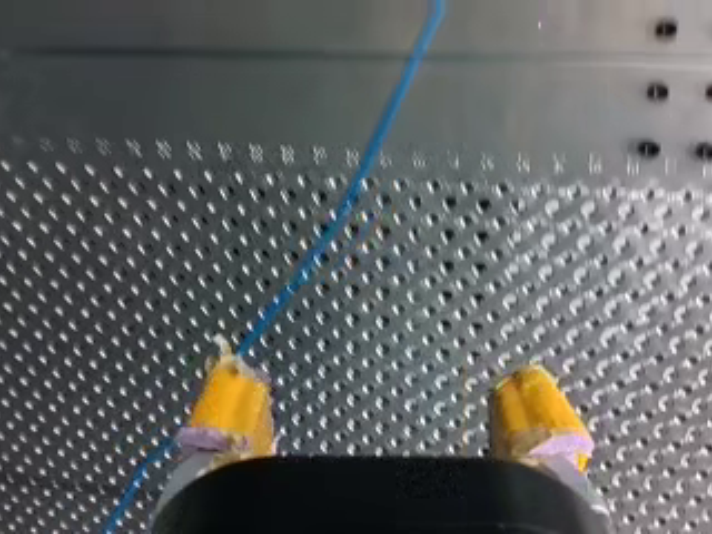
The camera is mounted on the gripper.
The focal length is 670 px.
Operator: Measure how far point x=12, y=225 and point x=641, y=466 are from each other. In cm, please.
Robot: About 45.1 cm
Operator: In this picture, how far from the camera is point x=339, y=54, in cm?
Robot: About 38.3 cm
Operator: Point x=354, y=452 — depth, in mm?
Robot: About 476 mm
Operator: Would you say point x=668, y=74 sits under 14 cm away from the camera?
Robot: Nope
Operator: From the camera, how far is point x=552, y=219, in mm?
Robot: About 391 mm
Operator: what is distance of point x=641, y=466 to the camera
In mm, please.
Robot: About 436 mm
